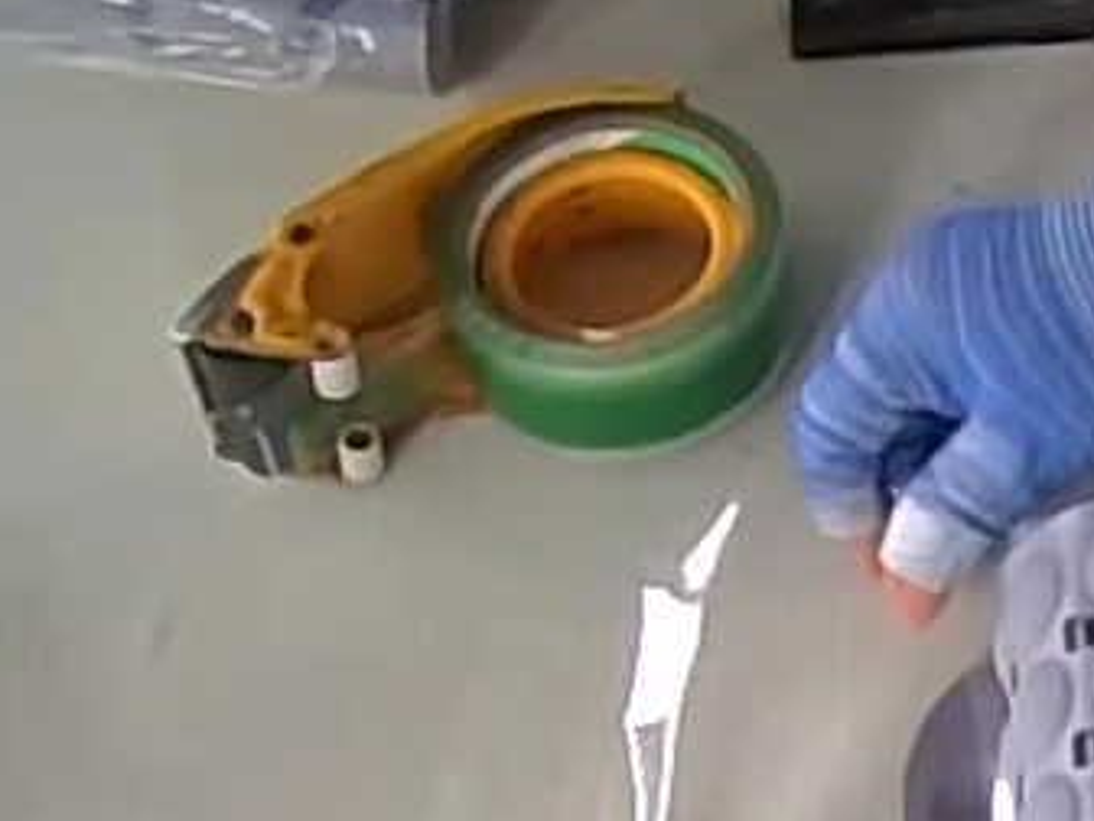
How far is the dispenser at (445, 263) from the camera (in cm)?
55.4
